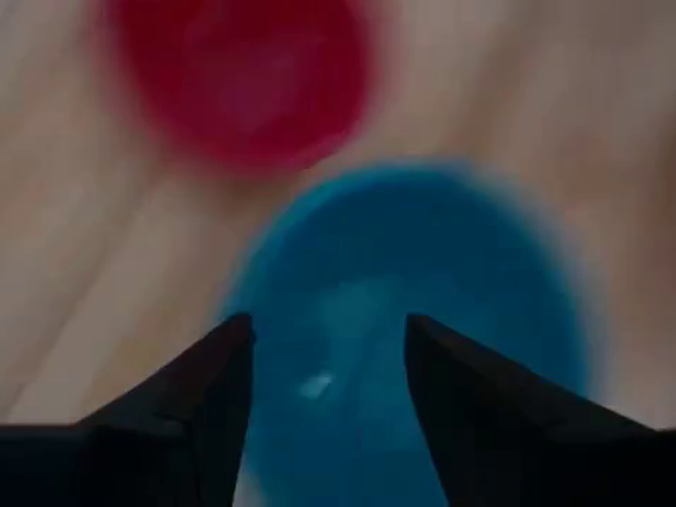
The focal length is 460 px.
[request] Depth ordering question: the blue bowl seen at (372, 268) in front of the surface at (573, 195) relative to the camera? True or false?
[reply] true
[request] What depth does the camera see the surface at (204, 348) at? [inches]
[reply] around 3.2 in
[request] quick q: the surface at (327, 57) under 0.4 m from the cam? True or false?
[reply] true
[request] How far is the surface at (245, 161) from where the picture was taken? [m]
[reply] around 0.199 m
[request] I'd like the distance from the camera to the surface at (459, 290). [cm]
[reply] around 22.4 cm
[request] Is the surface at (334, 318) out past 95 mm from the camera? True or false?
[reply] true
